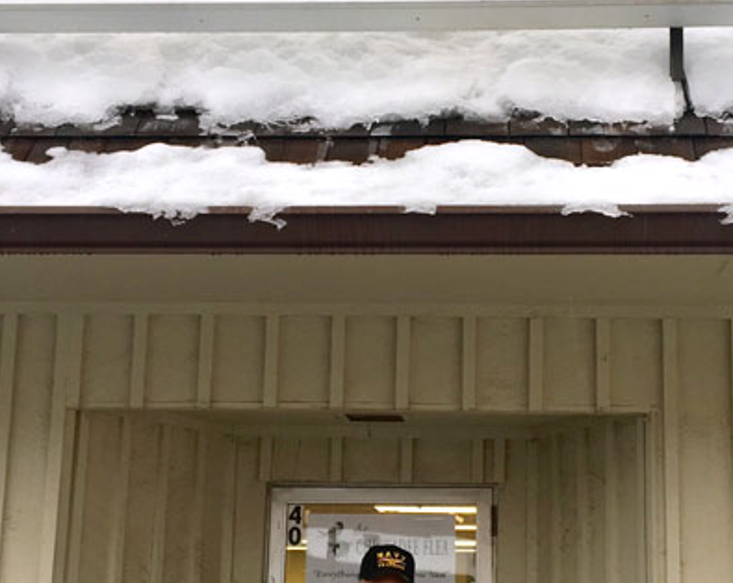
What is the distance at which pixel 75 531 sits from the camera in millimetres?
4678

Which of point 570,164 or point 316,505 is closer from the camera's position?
point 570,164

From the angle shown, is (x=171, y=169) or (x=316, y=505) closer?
(x=171, y=169)

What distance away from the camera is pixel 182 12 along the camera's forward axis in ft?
14.4

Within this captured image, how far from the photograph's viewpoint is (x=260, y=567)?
5513 mm

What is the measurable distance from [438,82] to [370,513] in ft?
7.03

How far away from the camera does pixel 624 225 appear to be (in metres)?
3.51

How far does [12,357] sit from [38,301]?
23cm

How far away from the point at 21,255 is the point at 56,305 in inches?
31.8

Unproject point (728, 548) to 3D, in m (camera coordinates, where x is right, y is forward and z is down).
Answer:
(1.24, 4.32, 0.88)

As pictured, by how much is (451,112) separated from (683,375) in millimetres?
1270

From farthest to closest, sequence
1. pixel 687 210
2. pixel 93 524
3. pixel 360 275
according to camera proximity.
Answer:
pixel 93 524, pixel 360 275, pixel 687 210

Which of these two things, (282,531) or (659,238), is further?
(282,531)

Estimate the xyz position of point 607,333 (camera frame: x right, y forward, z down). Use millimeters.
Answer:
(855, 4485, 148)

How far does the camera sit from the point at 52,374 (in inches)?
184

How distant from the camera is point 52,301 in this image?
4.65 metres

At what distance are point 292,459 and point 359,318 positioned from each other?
3.93ft

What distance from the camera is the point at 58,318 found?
4.71 m

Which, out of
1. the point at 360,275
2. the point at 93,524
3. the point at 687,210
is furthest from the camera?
the point at 93,524

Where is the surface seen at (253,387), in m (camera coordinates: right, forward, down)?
(-0.41, 4.61, 0.34)

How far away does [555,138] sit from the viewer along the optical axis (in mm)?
3923

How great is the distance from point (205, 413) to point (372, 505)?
1.04 metres

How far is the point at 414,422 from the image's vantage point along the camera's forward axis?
5.34 m
